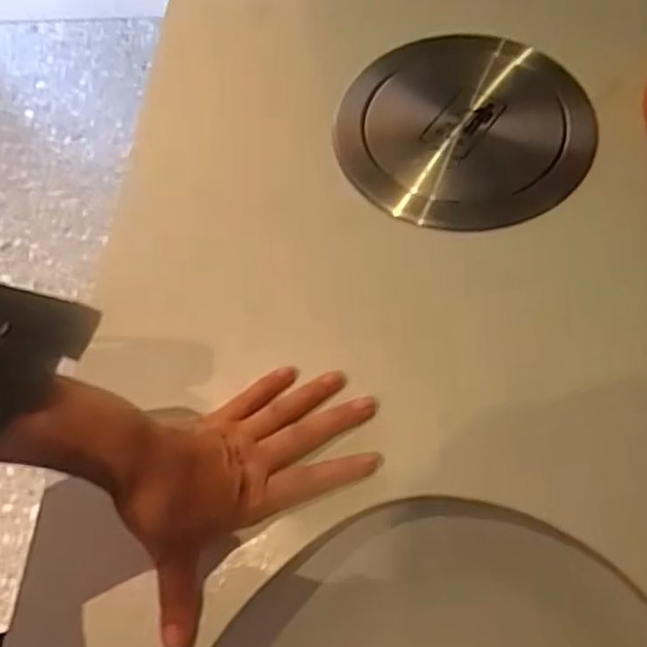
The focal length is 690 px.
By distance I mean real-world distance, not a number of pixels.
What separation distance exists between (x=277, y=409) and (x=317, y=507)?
0.241 ft

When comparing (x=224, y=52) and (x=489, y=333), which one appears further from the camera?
(x=224, y=52)

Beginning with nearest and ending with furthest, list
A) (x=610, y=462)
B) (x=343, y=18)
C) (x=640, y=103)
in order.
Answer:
1. (x=610, y=462)
2. (x=640, y=103)
3. (x=343, y=18)

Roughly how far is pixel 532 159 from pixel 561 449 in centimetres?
25.4

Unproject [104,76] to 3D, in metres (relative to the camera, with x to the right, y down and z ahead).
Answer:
(-0.541, -0.618, 1.802)

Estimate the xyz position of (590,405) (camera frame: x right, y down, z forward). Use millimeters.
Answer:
(184, 57, 464)

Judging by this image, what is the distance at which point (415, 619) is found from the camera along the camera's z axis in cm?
53.4

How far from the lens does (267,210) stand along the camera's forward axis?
41.49 inches

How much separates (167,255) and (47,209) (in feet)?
2.218

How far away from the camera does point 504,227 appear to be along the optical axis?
0.560 meters

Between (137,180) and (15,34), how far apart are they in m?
1.040

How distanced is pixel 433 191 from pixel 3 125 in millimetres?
1458

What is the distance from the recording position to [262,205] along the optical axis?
1.049 metres

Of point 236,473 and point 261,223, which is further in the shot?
point 261,223

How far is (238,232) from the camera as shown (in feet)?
3.575

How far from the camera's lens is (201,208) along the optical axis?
1081 millimetres

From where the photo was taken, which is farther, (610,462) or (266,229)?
(266,229)

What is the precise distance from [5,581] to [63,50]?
4.206 feet

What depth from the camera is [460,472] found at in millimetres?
467

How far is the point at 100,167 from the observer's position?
166.1 centimetres

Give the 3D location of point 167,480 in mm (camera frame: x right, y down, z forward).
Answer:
(-90, 92, 422)

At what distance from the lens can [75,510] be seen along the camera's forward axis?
57.6cm

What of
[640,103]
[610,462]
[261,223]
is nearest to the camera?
[610,462]
